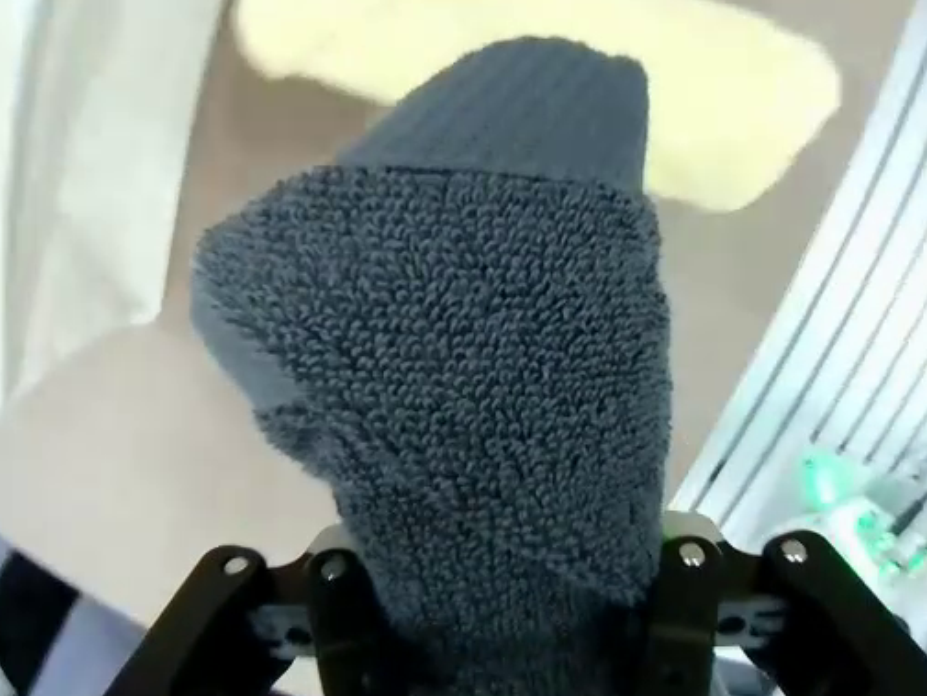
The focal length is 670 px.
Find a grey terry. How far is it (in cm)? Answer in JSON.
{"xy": [478, 375], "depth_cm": 8.7}
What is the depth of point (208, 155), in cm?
31.1
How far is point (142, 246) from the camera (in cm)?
30.7
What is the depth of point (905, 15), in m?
0.254
